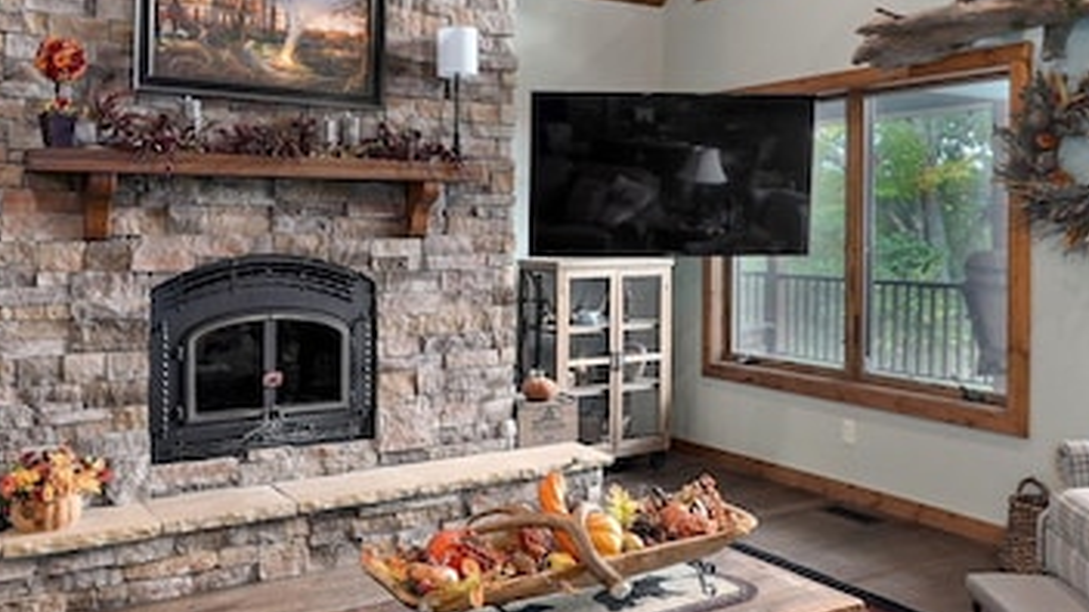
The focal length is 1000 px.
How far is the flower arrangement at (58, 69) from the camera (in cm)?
359.0
